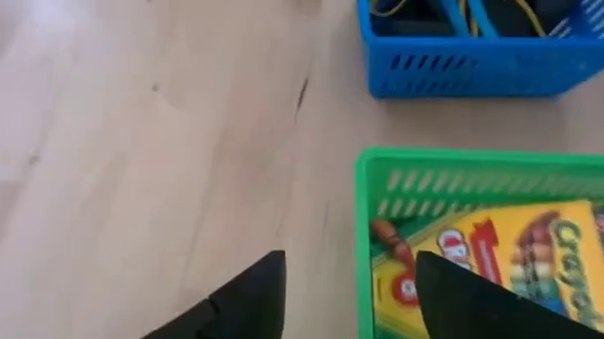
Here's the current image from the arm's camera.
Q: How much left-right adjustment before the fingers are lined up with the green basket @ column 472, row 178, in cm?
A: 5.2 centimetres to the right.
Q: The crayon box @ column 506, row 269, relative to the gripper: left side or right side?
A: Right.
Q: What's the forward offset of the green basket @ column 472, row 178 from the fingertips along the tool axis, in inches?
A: Approx. 2.1 inches.
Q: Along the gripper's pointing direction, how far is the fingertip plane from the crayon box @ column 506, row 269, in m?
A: Approx. 0.043 metres.
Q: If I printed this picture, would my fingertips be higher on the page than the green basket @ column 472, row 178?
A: No.
